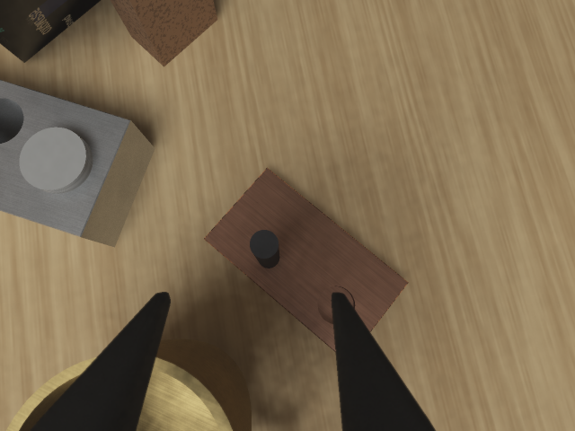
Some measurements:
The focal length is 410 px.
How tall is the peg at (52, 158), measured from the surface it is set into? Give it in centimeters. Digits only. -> 0.8
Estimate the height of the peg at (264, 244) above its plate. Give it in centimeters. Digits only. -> 6.1
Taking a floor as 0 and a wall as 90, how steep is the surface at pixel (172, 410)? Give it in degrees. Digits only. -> 0
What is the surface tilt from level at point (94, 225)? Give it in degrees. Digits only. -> 90
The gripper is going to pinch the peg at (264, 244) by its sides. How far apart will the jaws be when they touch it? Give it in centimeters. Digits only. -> 1.3
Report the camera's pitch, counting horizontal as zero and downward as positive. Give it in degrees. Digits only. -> 79
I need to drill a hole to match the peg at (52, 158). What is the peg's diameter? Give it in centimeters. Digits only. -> 3.4
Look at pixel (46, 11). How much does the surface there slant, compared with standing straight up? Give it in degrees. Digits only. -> 29
